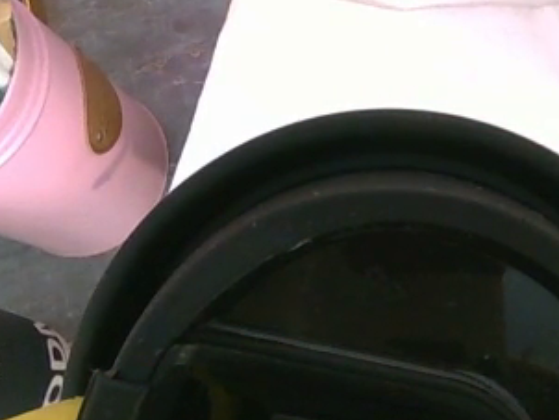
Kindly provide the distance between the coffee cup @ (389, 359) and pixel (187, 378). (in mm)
23 mm.
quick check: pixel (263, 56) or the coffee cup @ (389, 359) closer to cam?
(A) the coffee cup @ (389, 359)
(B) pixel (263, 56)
(A)
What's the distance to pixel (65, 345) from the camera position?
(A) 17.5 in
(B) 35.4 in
(A)
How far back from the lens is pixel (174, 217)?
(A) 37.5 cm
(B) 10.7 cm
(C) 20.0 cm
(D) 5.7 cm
(B)
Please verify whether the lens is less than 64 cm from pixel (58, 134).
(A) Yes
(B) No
(A)
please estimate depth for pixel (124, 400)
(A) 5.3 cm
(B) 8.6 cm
(B)
